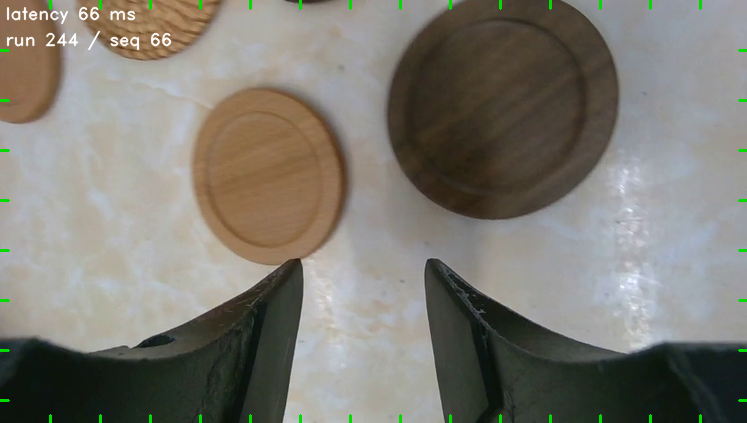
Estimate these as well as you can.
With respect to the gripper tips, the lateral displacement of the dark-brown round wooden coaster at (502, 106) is 57 millimeters right.
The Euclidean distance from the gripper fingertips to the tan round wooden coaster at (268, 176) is 79 millimeters.
